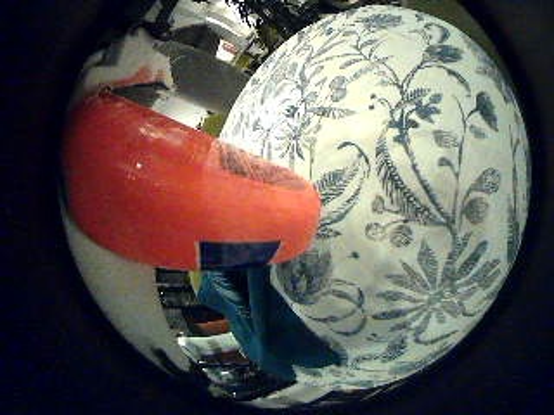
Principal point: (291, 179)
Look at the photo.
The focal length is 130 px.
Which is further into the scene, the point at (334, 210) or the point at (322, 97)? point at (322, 97)
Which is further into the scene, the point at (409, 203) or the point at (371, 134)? point at (371, 134)
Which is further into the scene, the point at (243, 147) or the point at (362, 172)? point at (243, 147)
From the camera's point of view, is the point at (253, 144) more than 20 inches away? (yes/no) No
